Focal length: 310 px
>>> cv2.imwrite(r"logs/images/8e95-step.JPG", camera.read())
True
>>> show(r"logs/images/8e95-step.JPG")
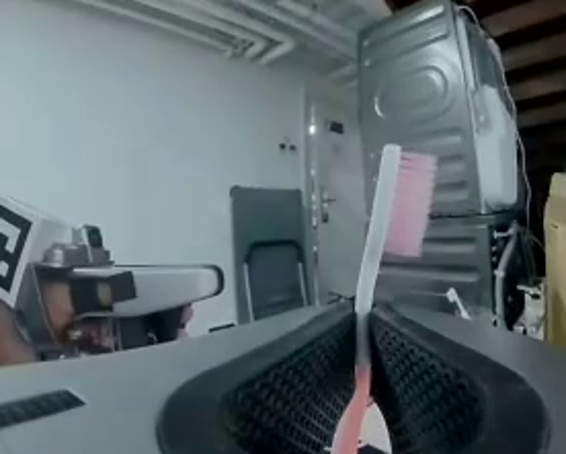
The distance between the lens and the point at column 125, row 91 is 1.98 m.
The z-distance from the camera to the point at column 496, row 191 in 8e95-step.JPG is 0.83 m.
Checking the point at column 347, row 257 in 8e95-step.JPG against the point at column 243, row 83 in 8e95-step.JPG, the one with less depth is the point at column 243, row 83 in 8e95-step.JPG.
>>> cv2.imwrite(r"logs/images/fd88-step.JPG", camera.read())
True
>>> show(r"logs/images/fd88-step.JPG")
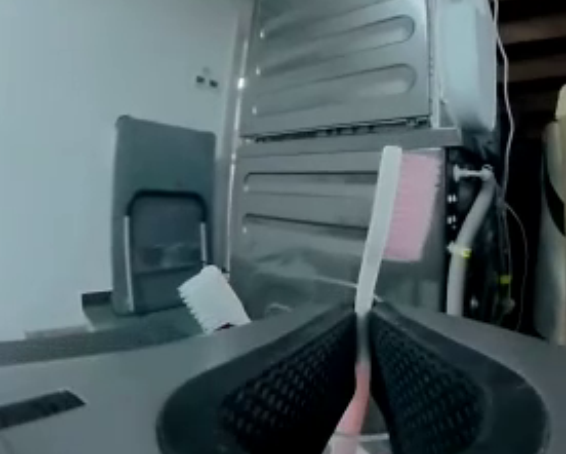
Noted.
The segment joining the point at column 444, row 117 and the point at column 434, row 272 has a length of 0.24 m.
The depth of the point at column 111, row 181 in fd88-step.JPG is 1.80 m.
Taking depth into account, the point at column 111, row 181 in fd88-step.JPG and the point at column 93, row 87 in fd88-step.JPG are 0.55 m apart.
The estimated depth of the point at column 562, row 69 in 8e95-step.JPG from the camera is 1.29 m.
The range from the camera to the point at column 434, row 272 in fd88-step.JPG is 0.43 m.
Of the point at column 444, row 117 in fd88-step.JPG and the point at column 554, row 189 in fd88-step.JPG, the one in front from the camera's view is the point at column 444, row 117 in fd88-step.JPG.
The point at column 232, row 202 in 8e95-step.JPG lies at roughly 2.27 m from the camera.
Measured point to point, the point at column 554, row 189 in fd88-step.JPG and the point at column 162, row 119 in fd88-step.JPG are 2.15 m apart.
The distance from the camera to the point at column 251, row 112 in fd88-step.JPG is 0.69 m.
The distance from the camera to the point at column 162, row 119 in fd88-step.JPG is 1.97 m.
